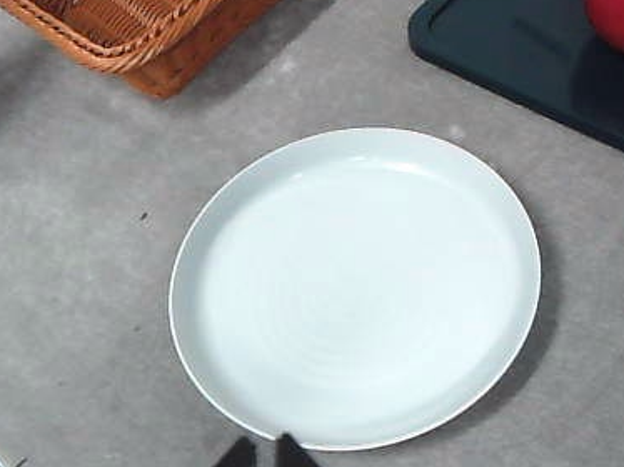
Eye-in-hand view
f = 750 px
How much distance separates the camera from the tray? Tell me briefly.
0.430 m or so.
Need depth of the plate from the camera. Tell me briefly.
Around 0.387 m.
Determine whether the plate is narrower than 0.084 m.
No.
